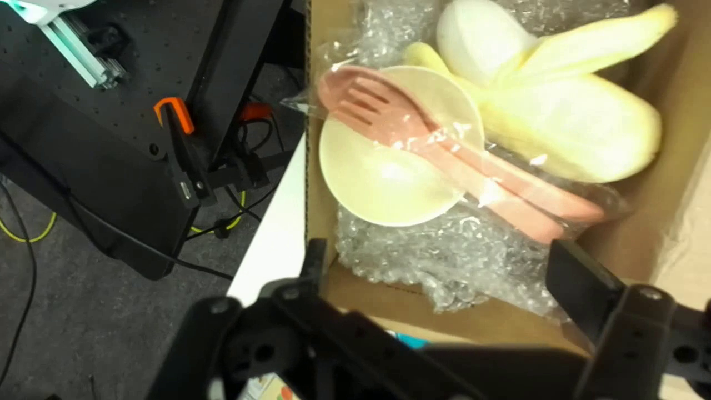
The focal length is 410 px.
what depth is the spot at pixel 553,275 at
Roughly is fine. 15 centimeters
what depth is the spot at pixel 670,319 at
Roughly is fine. 10 centimeters
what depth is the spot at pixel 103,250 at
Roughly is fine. 49 centimeters
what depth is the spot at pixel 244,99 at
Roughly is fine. 40 centimeters
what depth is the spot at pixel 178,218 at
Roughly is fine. 45 centimeters
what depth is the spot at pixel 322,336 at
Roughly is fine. 9 centimeters
